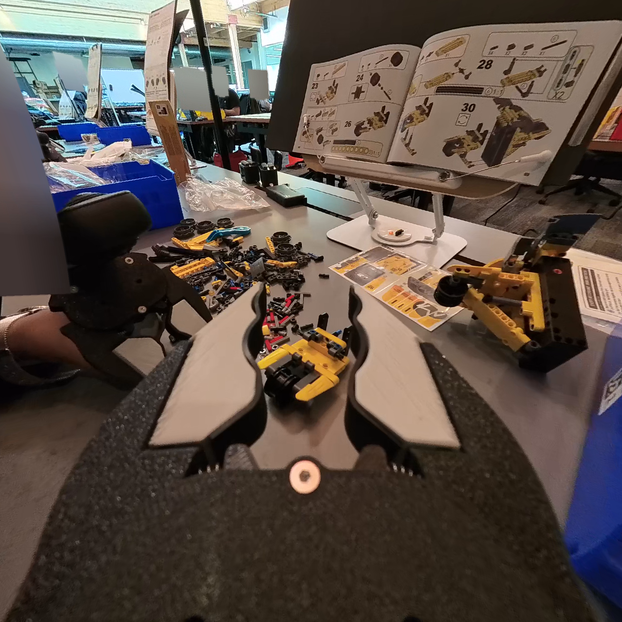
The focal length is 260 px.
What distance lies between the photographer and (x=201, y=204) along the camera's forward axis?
575 millimetres

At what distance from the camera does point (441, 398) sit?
0.239 feet

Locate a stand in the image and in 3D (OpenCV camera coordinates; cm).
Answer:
(415, 245), at (18.9, -11.9, 47.5)

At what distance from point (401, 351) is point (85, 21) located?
688.1 centimetres

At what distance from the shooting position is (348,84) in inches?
14.70

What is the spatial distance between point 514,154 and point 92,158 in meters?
1.899

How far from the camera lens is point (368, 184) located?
3287 mm

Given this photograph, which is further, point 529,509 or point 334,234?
point 334,234

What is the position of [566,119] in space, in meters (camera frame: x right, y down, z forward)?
(0.243, -0.182, 0.248)

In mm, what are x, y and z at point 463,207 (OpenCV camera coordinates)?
(1559, -1064, 2674)

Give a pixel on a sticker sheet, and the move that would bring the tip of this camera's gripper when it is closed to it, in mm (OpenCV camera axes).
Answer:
[394,282], offset (123, -27, 233)

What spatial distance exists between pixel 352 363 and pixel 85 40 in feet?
22.287

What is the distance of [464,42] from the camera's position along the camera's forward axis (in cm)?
27.3

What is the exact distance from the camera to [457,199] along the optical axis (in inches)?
112.03

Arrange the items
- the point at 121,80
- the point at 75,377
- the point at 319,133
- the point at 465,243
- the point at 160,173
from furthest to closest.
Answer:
1. the point at 121,80
2. the point at 160,173
3. the point at 465,243
4. the point at 319,133
5. the point at 75,377

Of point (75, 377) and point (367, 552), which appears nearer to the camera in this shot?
point (367, 552)

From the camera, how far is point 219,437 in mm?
63

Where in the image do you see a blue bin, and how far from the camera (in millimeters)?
[602,471], 157 millimeters

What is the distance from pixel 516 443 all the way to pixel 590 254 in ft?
1.864

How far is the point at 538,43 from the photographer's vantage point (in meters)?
0.245
